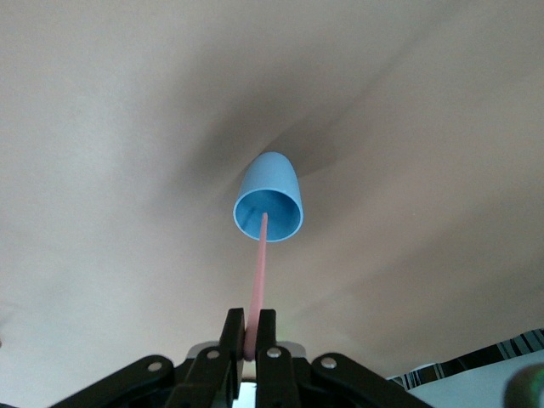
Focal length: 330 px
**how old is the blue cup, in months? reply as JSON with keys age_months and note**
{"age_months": null, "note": "can't tell the cup's age from a photo"}

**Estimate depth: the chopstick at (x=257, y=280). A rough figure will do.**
20 cm

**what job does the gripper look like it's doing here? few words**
Poking a stick at a cup

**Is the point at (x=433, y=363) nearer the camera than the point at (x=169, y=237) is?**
no

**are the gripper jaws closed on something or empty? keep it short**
Closed on a pink stick

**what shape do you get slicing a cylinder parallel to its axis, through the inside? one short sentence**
You get a rectangle.

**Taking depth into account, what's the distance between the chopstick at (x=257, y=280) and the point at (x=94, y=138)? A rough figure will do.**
34 cm

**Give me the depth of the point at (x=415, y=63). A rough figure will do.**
36 cm

